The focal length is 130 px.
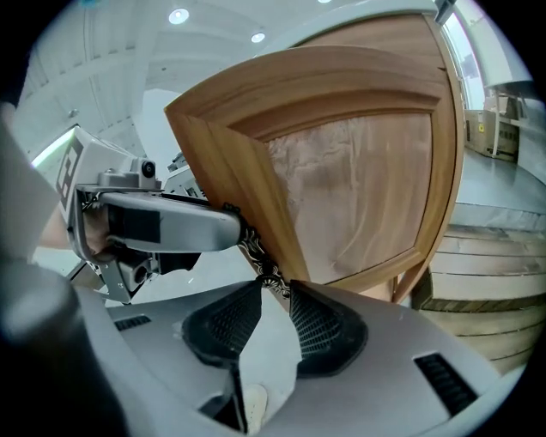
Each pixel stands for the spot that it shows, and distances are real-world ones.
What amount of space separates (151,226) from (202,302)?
51 millimetres

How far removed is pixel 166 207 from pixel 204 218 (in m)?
0.023

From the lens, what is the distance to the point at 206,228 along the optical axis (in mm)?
70

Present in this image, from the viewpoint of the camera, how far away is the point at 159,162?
2.194 m

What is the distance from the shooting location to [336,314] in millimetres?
50

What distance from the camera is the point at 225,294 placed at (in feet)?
0.229

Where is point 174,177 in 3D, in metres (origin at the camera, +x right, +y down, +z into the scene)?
(-0.752, -0.315, 0.825)

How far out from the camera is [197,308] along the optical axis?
0.166ft

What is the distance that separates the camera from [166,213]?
0.059 metres

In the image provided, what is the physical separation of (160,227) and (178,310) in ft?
0.148

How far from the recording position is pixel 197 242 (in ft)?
0.229

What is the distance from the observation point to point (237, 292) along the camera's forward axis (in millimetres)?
77

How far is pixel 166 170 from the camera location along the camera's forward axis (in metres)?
2.336

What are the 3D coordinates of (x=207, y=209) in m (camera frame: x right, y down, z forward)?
(-0.039, -0.005, 0.072)

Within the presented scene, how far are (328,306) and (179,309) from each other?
0.075 m

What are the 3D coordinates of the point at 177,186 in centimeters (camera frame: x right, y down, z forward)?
(-74.6, -24.7, 85.8)
